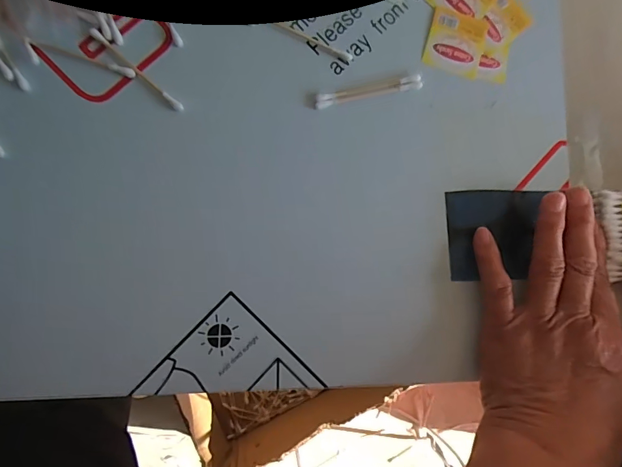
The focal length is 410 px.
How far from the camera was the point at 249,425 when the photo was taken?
0.657 m

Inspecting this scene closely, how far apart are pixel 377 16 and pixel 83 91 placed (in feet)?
0.642

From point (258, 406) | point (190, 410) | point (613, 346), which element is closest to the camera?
point (613, 346)

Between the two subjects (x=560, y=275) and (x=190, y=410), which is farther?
(x=190, y=410)

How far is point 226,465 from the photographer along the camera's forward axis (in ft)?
1.888

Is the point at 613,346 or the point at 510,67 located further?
the point at 510,67

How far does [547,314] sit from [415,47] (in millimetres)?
192

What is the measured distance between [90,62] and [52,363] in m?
0.236

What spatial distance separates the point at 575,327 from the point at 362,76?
0.203 meters

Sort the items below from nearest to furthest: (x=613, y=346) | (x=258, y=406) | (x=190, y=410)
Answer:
1. (x=613, y=346)
2. (x=190, y=410)
3. (x=258, y=406)

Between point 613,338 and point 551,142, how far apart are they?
13.4cm

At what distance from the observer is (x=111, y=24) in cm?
25.3

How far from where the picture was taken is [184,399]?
555 mm

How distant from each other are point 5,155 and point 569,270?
34.4cm

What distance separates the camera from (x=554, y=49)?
0.955 feet

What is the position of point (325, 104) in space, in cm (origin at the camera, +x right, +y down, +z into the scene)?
(1.0, -8.4, 26.8)

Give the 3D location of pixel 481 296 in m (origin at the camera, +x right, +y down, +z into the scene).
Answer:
(0.110, 0.040, 0.266)

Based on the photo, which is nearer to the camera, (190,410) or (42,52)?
(42,52)

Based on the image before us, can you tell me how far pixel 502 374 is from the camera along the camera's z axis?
0.792 feet

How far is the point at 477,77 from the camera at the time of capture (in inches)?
11.28

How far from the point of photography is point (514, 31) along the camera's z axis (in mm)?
289

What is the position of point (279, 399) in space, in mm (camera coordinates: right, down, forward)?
(-51, 271, 672)

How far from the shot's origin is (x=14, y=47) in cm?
24.4
